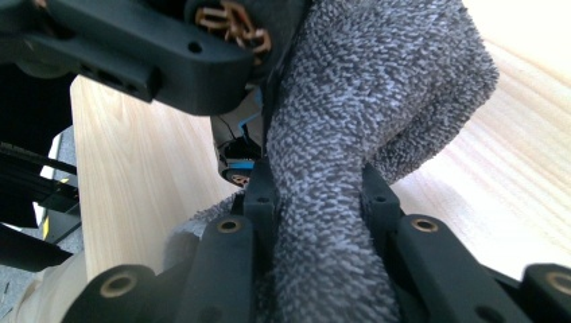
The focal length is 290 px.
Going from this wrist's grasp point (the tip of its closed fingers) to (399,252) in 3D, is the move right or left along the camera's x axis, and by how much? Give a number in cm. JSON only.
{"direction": "right", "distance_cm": 1.8}

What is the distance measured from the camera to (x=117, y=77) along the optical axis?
0.207 feet

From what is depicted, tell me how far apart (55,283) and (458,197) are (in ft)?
1.397

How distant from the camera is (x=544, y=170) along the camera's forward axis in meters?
0.161

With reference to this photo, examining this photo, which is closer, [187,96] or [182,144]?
[187,96]

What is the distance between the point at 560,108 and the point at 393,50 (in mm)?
160

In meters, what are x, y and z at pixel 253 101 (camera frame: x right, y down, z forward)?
(-0.010, -0.019, 0.092)

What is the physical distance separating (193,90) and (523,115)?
20.2 centimetres

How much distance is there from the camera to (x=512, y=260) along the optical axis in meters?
0.149

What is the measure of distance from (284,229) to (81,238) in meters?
1.590

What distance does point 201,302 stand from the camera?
49 millimetres

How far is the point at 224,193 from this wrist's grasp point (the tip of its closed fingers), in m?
0.141

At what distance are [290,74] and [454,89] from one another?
56mm

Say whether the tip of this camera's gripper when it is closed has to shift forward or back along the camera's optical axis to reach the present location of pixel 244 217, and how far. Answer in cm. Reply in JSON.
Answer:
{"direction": "back", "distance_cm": 3.8}

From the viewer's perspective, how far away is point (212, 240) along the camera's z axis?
6.6 centimetres

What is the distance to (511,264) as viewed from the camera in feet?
0.488

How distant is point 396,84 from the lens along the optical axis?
0.081 metres

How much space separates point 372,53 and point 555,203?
5.82 inches

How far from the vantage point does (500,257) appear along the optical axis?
0.152m

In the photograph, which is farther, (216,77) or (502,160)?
(502,160)

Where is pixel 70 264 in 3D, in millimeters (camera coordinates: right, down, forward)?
(-257, 123, 349)

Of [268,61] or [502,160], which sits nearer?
[268,61]

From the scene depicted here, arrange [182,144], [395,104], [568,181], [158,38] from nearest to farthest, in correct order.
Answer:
[158,38] < [395,104] < [568,181] < [182,144]

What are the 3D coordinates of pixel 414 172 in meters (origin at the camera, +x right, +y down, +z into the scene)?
(0.084, 0.007, 0.188)

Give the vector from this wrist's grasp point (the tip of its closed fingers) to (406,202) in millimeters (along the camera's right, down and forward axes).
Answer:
(67, 17, 69)

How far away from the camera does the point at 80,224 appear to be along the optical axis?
1.359m

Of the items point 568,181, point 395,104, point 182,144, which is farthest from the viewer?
point 182,144
